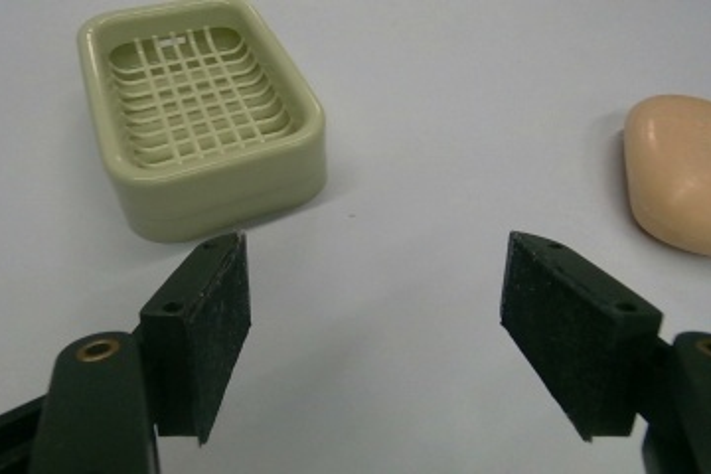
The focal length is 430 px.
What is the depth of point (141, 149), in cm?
17.3
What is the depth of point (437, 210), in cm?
18.4
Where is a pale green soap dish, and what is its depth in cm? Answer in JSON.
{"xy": [204, 105], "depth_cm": 19.1}
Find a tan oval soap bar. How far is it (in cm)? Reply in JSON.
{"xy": [684, 135], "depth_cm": 18.6}
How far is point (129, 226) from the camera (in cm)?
16.9
